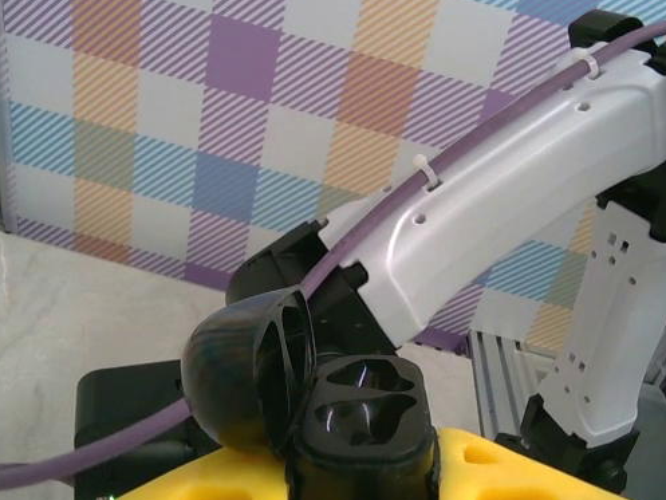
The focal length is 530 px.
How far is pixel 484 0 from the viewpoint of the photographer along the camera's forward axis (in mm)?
604

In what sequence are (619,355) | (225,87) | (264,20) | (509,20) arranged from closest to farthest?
(619,355) < (509,20) < (264,20) < (225,87)

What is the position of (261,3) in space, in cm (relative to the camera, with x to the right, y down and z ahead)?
(-8.5, -29.7, 64.4)

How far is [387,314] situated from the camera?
0.238 metres

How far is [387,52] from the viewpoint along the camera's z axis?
0.644 m

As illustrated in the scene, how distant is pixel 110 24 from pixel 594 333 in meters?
0.662

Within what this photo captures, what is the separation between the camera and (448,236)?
23.7 centimetres

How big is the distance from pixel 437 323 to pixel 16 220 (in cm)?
66.0

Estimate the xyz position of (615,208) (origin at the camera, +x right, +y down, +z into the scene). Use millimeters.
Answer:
(179, -26, 323)

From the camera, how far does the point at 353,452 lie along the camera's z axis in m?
0.069

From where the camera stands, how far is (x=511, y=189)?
238mm

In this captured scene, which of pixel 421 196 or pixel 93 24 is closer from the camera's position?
pixel 421 196

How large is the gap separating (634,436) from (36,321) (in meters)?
0.612

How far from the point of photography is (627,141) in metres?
0.244

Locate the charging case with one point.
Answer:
[359, 440]

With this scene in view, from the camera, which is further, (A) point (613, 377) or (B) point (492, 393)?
(B) point (492, 393)

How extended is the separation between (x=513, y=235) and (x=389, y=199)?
0.208 feet

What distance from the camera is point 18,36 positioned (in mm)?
707
